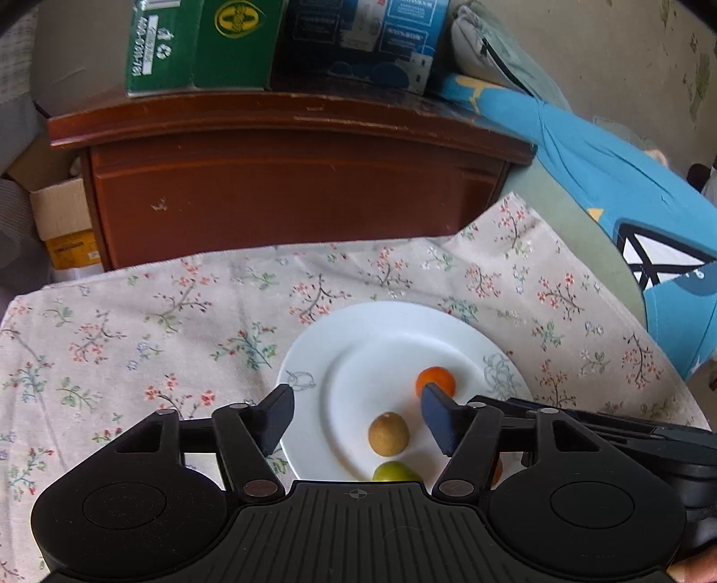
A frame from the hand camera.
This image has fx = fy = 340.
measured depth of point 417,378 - 25 centimeters
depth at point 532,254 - 35 centimeters
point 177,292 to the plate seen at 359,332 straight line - 17 centimeters
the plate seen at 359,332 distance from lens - 27 centimeters
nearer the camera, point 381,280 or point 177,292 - point 177,292
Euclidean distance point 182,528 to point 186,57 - 26 centimeters
